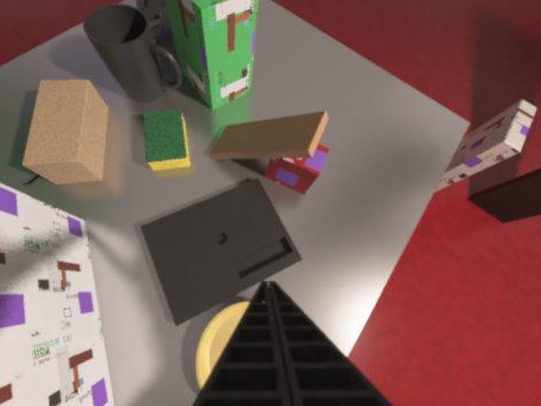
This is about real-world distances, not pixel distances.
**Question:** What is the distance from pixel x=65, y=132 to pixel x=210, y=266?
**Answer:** 25.4 cm

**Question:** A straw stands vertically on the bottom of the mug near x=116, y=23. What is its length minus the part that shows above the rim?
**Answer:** 9.8 cm

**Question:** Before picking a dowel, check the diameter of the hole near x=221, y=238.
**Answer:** 1.6 cm

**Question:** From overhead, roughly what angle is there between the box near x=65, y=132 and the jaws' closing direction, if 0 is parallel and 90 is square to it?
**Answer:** 82°

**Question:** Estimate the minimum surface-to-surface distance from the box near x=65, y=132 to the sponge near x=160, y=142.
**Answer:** 6.5 cm

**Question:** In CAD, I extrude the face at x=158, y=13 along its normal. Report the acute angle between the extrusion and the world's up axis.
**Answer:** 57°

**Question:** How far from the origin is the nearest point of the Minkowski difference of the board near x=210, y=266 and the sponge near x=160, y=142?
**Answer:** 6.7 cm

